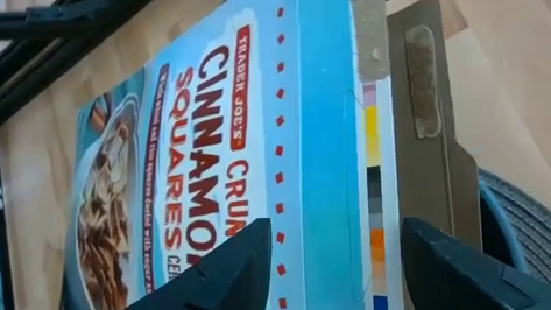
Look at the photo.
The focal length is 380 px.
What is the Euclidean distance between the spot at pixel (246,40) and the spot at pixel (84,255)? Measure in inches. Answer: 7.5 inches
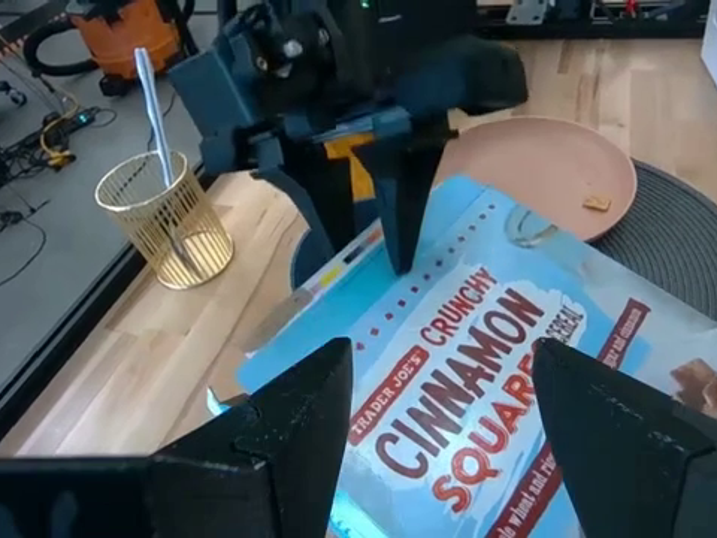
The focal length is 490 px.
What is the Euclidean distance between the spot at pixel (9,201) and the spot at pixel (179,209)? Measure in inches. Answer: 96.2 inches
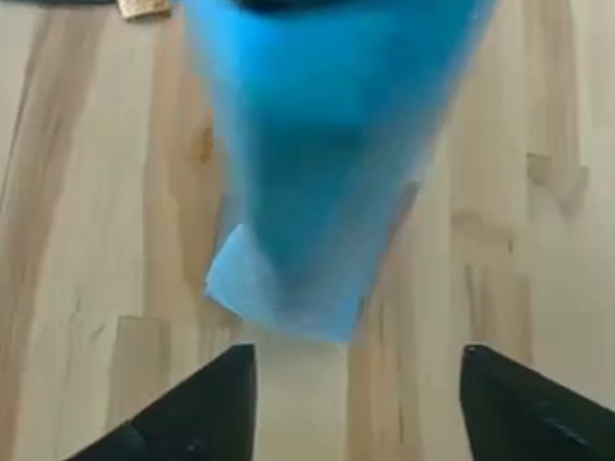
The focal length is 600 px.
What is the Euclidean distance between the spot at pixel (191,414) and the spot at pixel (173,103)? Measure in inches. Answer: 6.8 inches
